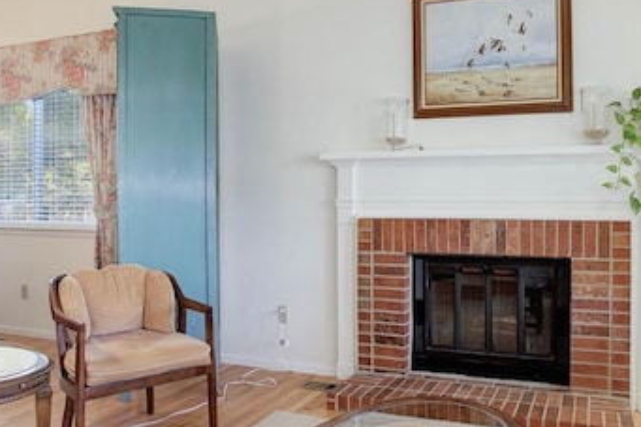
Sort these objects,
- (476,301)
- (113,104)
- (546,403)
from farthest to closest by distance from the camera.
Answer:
(113,104) → (476,301) → (546,403)

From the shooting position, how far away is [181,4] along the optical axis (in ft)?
13.2

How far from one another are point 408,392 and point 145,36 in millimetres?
2510

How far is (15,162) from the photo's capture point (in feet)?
16.3

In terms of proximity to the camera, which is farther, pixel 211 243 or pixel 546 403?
pixel 211 243

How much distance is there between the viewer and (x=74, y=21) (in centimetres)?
446

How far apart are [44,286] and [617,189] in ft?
13.6

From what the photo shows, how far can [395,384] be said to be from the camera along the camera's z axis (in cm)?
319

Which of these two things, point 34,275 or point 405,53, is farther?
point 34,275

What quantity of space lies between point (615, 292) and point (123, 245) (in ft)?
9.01

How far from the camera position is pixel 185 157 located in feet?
11.7

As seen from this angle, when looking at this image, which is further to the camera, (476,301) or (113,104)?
(113,104)

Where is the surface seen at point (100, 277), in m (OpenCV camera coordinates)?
(-1.06, 0.31, 3.01)

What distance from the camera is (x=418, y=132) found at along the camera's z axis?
3.32 metres

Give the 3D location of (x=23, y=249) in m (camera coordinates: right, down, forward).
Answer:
(-2.28, 0.27, 4.86)

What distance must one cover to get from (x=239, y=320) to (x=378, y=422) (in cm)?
201

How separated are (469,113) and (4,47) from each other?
372cm

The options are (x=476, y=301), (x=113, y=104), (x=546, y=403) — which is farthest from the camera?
(x=113, y=104)

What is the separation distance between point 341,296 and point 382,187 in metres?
0.71

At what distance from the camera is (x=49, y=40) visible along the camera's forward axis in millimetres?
4544

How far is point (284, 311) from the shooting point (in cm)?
373

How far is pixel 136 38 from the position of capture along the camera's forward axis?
3480 mm

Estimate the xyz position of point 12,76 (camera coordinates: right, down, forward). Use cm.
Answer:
(-234, -107, 477)
